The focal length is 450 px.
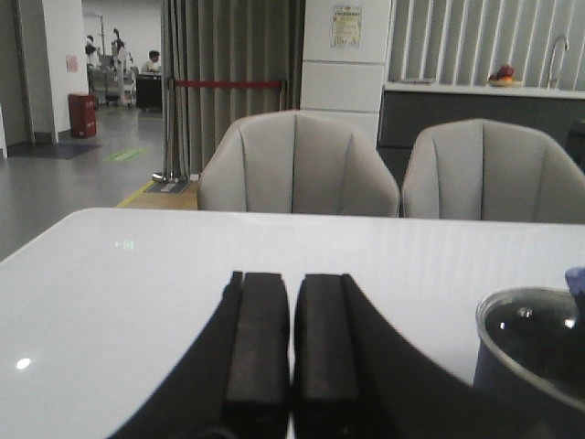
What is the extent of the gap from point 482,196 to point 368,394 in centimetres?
121.0

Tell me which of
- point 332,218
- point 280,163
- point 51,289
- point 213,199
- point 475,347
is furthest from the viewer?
point 280,163

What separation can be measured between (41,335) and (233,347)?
0.470 metres

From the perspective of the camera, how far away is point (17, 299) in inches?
20.93

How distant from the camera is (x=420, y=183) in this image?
1.101 metres

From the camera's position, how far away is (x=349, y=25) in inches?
114.73

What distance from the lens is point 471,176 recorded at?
1.178 meters

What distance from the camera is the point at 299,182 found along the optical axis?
1.161 meters

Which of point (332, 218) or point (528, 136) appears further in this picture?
point (528, 136)

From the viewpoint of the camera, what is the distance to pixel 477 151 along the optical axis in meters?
1.188

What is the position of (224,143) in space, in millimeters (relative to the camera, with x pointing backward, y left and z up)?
(-1104, 168, 142)

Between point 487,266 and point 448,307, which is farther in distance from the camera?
point 487,266

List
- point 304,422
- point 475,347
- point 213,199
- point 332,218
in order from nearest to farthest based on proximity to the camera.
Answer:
point 304,422 → point 475,347 → point 332,218 → point 213,199

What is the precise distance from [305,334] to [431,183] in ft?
3.576

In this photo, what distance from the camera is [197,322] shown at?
0.510 m

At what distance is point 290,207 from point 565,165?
68.1 cm

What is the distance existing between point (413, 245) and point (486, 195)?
20.79 inches

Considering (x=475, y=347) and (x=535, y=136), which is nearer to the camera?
(x=475, y=347)

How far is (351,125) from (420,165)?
0.669ft

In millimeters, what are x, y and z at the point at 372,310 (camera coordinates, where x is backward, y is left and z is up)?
(-102, -18, -25)

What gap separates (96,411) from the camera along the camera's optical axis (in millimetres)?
377

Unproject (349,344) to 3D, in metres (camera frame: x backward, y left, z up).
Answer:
(-0.097, -0.012, -0.031)

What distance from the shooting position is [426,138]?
3.846 feet
